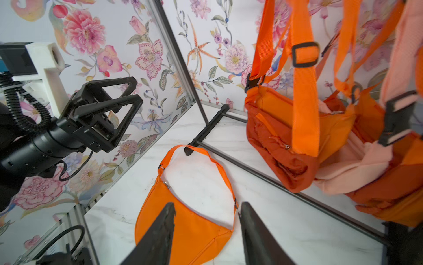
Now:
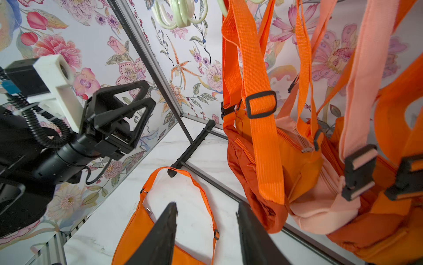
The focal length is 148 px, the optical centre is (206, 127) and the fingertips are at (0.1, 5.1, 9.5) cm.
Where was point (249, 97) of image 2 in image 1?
[295, 46]
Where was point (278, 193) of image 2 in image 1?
[313, 145]
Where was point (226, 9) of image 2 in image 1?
out of view
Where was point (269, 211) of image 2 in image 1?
[295, 173]
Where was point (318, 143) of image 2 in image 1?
[355, 96]
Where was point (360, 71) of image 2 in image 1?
[415, 7]
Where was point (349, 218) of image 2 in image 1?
[379, 172]
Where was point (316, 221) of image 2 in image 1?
[343, 179]
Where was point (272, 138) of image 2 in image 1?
[311, 90]
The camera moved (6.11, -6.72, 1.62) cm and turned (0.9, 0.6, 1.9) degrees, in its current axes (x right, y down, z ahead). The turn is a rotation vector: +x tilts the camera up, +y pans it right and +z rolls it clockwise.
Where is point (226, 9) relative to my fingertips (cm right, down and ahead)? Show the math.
In image 1: out of view, so can't triangulate
Estimated depth ≈ 18.8 cm
Right of the camera ≈ 2.5 cm
Down from the camera ≈ -14.0 cm
Offset = (right, down, depth) − fingertips = (2.5, -14.0, 18.8) − (0.1, 5.1, 9.5) = (2.4, -19.1, 9.3) cm
Between the fingers? no
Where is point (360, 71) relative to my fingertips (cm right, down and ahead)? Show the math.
In image 1: (415, 7)
Lens distortion: small, but non-square pixels can throw off triangulation
Estimated depth ≈ 13.5 cm
Right of the camera ≈ 14.1 cm
Down from the camera ≈ -4.7 cm
Offset = (right, down, depth) − fingertips = (14.1, -4.7, 13.5) − (0.1, 5.1, 9.5) = (14.0, -9.8, 4.0) cm
Between the fingers? no
